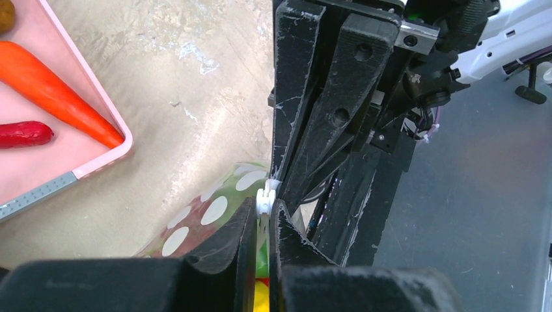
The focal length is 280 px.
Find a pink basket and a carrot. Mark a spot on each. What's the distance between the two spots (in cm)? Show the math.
Pink basket: pixel (41, 169), depth: about 33.4 cm
Carrot: pixel (25, 74), depth: about 31.2 cm
Difference in the image plane: about 10.8 cm
Depth difference = 33.4 - 31.2 = 2.2 cm
Straight-line distance = sqrt(difference in the image plane^2 + depth difference^2) = sqrt(10.8^2 + 2.2^2) = 11.0 cm
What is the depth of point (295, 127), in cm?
14.8
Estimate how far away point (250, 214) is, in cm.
11.3
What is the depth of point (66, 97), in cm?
32.9
